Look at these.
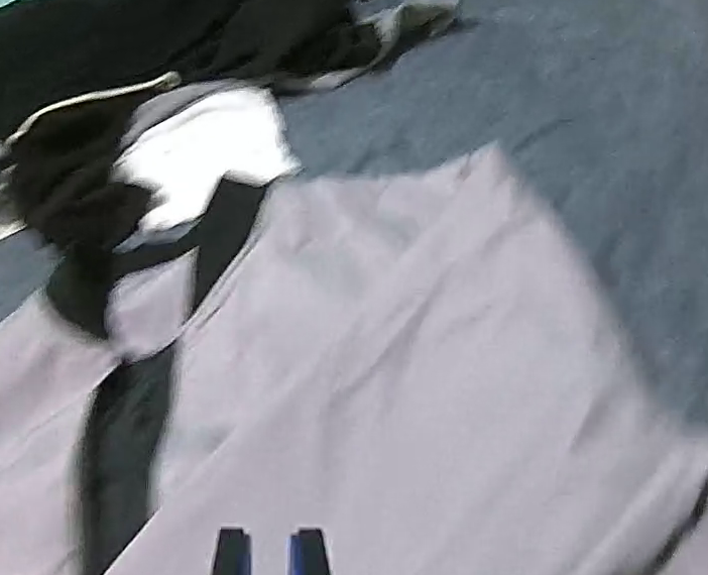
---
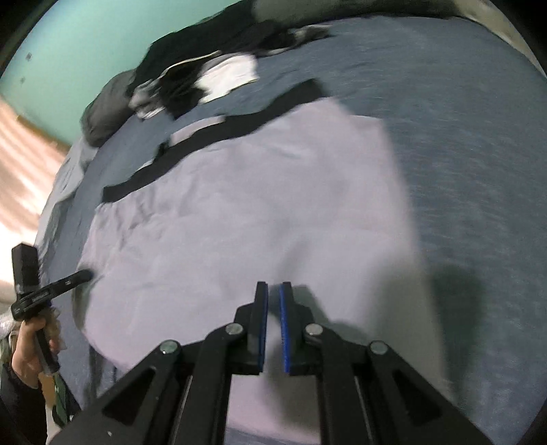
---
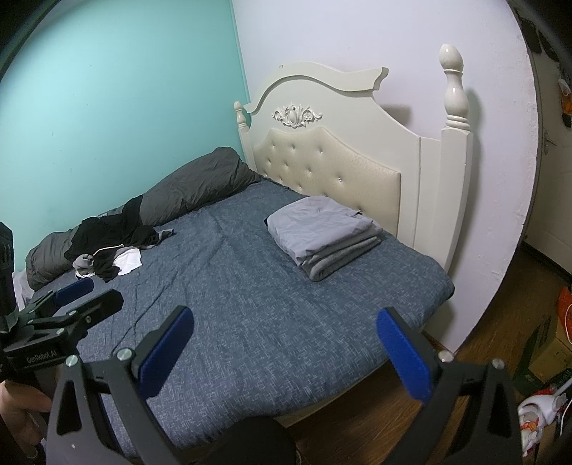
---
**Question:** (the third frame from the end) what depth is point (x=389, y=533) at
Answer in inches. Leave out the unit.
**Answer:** 8.2

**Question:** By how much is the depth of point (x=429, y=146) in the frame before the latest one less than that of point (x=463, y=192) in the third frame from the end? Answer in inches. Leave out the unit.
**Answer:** 7.7

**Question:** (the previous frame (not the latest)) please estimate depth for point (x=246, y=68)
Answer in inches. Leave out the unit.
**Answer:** 13.3

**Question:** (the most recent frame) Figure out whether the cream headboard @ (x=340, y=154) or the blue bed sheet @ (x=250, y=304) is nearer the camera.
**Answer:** blue bed sheet

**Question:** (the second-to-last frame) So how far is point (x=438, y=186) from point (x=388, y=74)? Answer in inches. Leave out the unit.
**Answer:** 7.1

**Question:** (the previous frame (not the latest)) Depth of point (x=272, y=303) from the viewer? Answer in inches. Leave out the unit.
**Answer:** 5.3

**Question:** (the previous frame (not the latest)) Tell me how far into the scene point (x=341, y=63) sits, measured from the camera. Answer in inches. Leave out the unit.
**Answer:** 8.9

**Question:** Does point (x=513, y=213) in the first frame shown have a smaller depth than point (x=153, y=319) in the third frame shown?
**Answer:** yes

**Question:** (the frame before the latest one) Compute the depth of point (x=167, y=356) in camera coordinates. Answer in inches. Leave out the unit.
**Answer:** 2.4

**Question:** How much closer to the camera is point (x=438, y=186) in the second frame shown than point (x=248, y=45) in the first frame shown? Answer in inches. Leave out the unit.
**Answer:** 18.6

